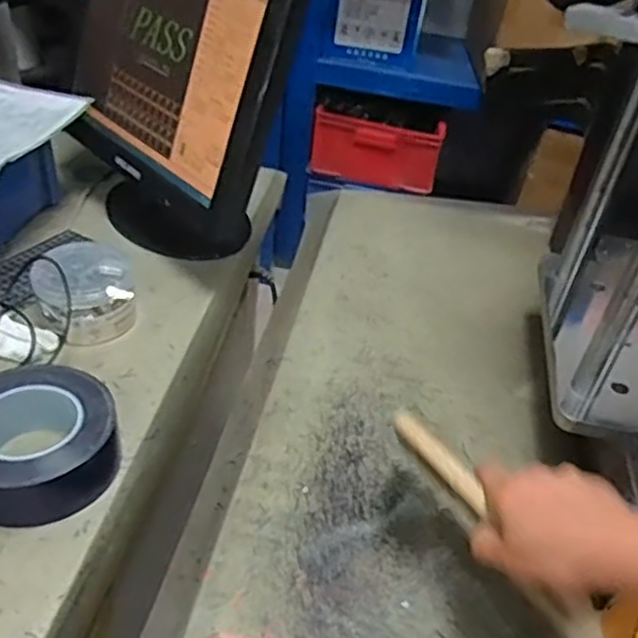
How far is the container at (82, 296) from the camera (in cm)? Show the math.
Endpoints: (32, 290), (134, 291)
True size ≈ 10.6 cm
Size in pixels = √((134 − 32)² + (291 − 290)²) = 102 px
Focal length ≈ 680 px
Distance from the camera = focal length × true size / size in pixels = 680 × 10.6 / 102 = 70.7 cm
